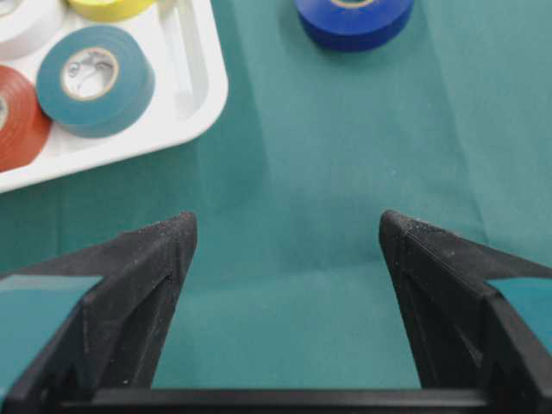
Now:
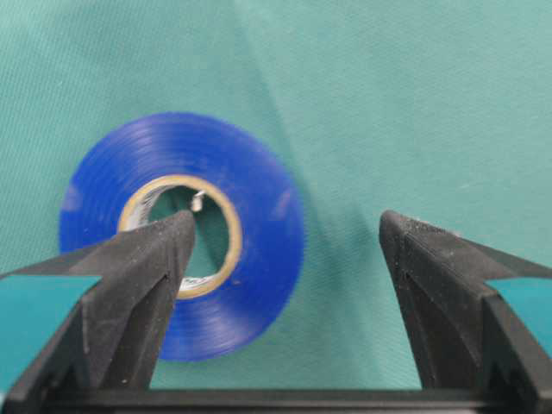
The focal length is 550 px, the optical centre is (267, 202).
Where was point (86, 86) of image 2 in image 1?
out of view
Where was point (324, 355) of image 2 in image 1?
[412, 63]
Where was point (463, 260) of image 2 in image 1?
on the gripper
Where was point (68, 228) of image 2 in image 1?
out of view
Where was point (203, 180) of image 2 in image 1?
out of view
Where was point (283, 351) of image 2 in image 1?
[390, 59]
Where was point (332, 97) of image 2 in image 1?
out of view
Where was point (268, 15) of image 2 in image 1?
out of view
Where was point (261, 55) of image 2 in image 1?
out of view
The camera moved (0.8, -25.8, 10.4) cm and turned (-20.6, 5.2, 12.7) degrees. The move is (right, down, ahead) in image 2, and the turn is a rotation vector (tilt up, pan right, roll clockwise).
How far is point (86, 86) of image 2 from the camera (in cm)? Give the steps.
Same point in image 1: out of view, so can't triangulate
Estimated depth ≈ 18.1 cm
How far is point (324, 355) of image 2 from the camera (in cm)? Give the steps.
Same point in image 1: (412, 63)
Lens distortion: small
Corrected for the turn = (412, 63) rotated by (20.6, -5.2, -12.7) degrees = (318, -203)
Parallax in y = -203 - 355 = -558 px
Pixels from centre = -203 - 202 = -405 px
Depth = (focal length × move down - pixels from centre × move ahead) / parallax = (550 × (-25.8) - (-405) × 10.4) / (-558) = (-14190 - (-4212)) / (-558) = -9978 / (-558) = 17.9 cm
